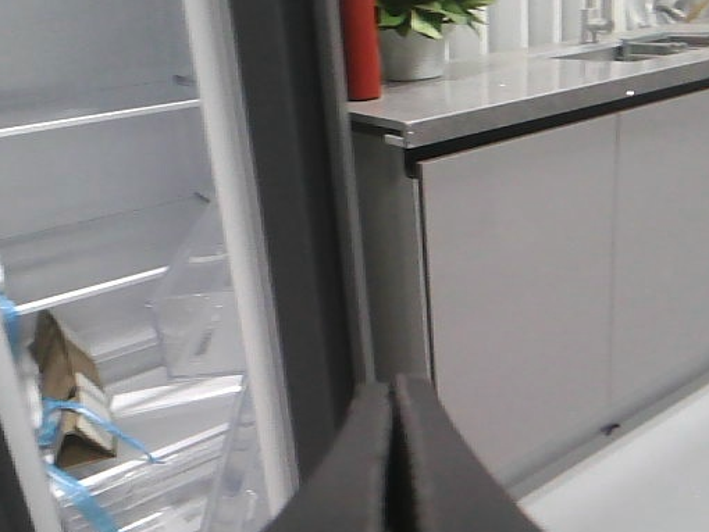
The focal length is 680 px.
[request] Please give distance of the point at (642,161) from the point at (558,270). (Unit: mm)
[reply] Around 314 millimetres.
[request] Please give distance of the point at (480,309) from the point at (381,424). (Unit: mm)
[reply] Around 1188 millimetres.
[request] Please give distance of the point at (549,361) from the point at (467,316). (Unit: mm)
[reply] Around 258 millimetres.
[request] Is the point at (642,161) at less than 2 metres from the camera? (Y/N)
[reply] Y
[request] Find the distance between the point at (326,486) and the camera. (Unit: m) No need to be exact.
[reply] I'd estimate 0.08 metres.
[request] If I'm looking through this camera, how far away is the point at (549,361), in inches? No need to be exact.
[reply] Roughly 55 inches.
